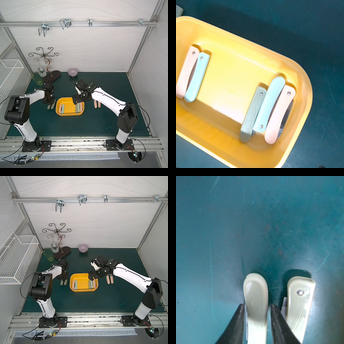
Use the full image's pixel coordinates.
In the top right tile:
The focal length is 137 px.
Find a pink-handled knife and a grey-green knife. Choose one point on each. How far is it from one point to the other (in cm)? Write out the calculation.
Pink-handled knife: pixel (186, 75), depth ≈ 27.1 cm
Grey-green knife: pixel (252, 115), depth ≈ 24.8 cm
Gap in the image plane ≈ 14.7 cm
Depth gap = 27.1 − 24.8 = 2.3 cm
Distance = √(gap in the image plane² + depth gap²) = √(14.7² + 2.3²) = 14.9 cm
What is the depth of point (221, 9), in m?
0.26
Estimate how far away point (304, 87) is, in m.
0.18
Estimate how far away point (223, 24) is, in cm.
26.1
